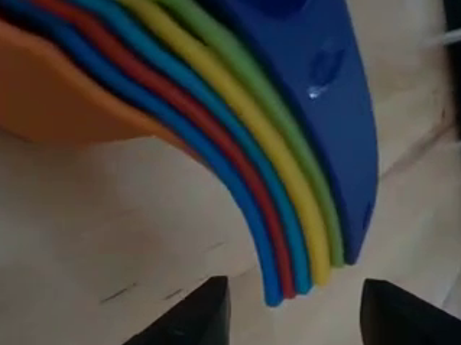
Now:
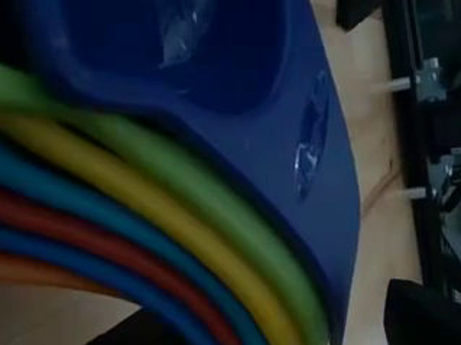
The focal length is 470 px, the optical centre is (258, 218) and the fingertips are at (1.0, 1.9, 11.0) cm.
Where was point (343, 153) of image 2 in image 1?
[356, 80]
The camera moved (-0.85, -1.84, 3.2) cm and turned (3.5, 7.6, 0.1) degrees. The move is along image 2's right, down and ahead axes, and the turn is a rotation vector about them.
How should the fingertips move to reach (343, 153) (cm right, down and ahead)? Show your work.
In image 1: (356, 80)
Lens distortion: small
Without the rotation = (356, 80) rotated by (-3.5, -7.6, -0.1) degrees = (291, 113)
Shift in x = 291 - 343 = -52 px
Pixels from centre = 291 - 258 = 33 px
Depth = (focal length * move right - pixels from centre * move ahead) / shift = (470 * (-0.85) - 33 * 3.2) / (-52) = (-399.5 - 105.6) / (-52) = -505.1 / (-52) = 9.7 cm
Right of the camera = (x - centre x) * depth / focal length = (343 - 258) * 9.7 / 470 = 1.8 cm
Down from the camera = (y - centre y) * depth / focal length = (153 - 218) * 9.7 / 470 = -1.3 cm
Offset = (right, down, depth) - fingertips = (1.8, -1.3, 9.7) - (1.0, 1.9, 11.0) = (0.8, -3.2, -1.3) cm
Between the fingers? no
